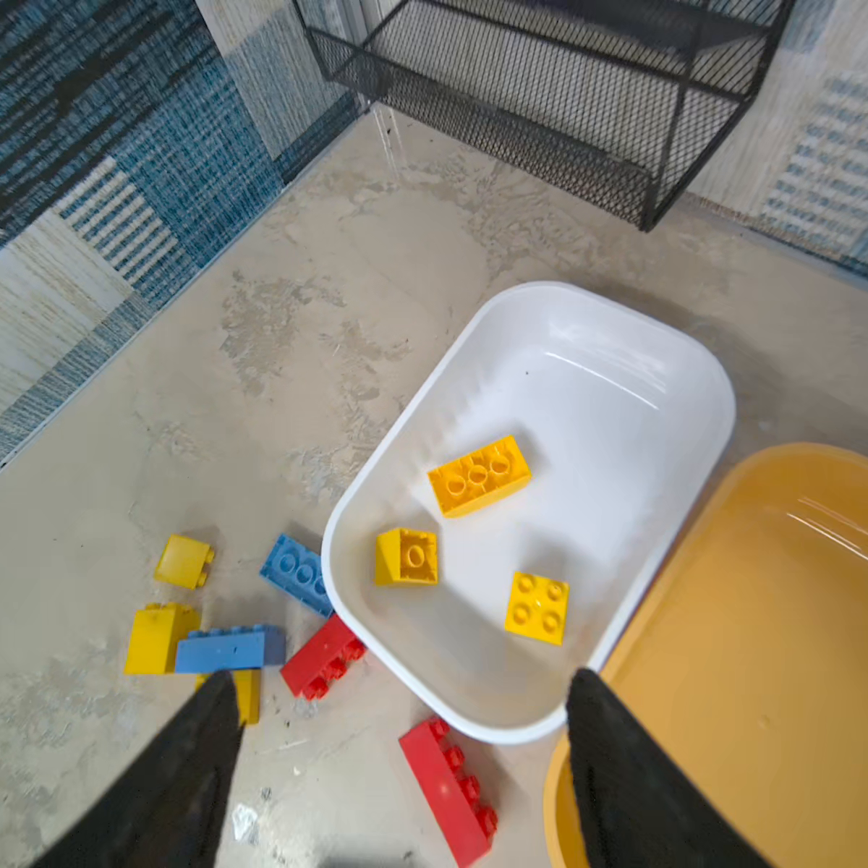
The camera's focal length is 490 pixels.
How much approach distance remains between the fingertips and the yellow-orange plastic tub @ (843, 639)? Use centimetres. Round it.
About 13 cm
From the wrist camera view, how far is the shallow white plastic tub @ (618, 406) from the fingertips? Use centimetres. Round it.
About 31 cm
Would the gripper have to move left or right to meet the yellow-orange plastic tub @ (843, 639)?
Right
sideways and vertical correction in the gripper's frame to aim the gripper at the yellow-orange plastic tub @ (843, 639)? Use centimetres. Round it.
Right by 24 cm, down by 13 cm
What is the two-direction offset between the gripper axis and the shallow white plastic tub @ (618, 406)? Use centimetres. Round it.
Right by 15 cm, down by 5 cm
